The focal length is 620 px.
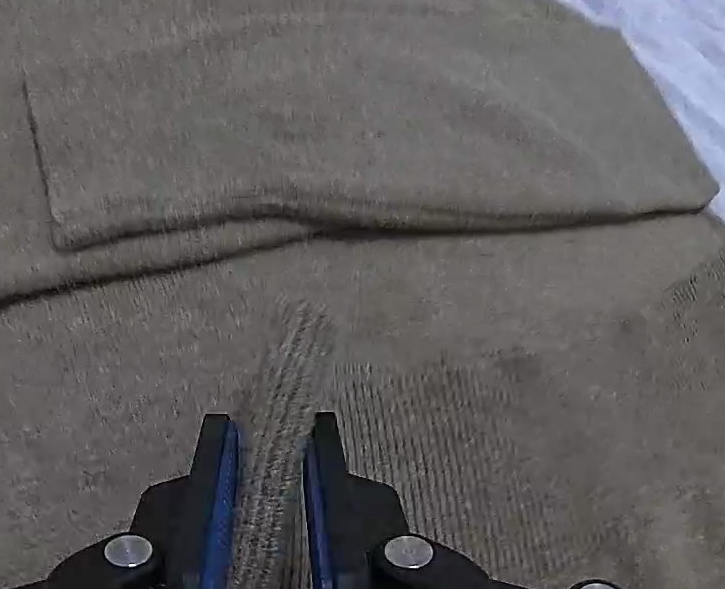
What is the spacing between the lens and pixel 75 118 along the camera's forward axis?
18.4cm

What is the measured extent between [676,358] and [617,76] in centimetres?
22.5

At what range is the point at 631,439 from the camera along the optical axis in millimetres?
186

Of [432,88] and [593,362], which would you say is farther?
[432,88]

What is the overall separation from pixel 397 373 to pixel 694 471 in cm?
11.6

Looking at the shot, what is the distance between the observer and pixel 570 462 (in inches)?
6.84

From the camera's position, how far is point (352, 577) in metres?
0.07

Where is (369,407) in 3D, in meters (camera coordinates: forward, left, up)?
(0.160, -0.002, -0.030)

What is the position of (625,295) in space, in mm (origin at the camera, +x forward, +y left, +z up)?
(250, -114, -1)

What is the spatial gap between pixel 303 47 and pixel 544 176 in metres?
0.12

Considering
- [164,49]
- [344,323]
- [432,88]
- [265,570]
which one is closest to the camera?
[265,570]

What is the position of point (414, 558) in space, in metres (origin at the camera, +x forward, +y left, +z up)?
(0.074, -0.007, -0.034)

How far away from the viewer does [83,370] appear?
153mm

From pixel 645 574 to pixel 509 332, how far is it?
3.62 inches

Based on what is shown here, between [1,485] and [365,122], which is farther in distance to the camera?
[365,122]

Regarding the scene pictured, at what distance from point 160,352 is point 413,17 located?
21.9 centimetres

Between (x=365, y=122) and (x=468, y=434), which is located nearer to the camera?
(x=468, y=434)

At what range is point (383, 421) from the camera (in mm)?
160

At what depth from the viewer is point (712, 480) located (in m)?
0.19

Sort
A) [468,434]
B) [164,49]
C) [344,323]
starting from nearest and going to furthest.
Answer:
1. [468,434]
2. [344,323]
3. [164,49]

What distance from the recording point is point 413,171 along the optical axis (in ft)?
0.72

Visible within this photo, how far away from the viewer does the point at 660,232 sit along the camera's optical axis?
0.29 metres

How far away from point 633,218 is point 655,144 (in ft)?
0.27
